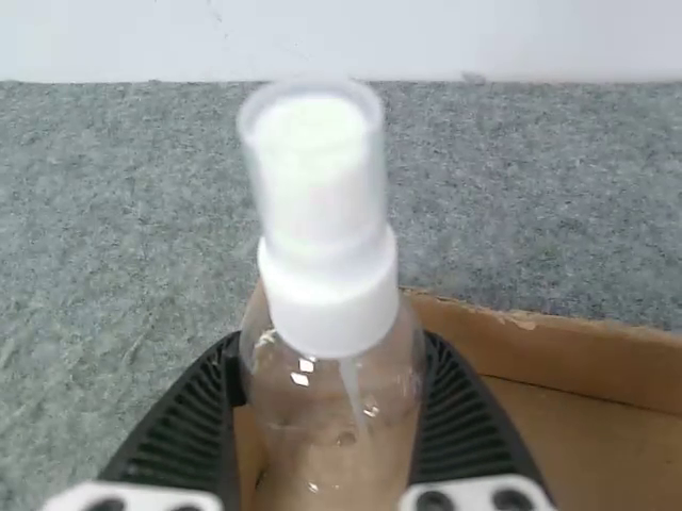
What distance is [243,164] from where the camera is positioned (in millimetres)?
273

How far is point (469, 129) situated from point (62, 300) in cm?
23.1

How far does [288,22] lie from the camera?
0.277 meters

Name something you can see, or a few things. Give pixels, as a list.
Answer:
- clear bottle [325, 421]

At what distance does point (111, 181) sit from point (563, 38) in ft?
0.870

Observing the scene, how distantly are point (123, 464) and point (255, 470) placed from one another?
0.346 ft

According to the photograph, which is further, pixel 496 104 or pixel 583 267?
pixel 496 104

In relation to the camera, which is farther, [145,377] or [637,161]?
[637,161]

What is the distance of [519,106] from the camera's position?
0.277 metres

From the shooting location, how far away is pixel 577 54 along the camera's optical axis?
0.889ft

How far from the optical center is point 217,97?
30.8 centimetres

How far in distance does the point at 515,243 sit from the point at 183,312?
15.9 cm

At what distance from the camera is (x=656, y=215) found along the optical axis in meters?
0.229

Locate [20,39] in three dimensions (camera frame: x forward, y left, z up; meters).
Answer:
(0.310, 0.215, 0.141)

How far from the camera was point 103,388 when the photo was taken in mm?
207

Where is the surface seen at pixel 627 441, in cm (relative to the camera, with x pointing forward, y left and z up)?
(17.4, -10.0, -6.7)

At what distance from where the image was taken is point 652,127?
0.849 ft

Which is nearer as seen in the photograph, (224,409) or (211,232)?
(224,409)
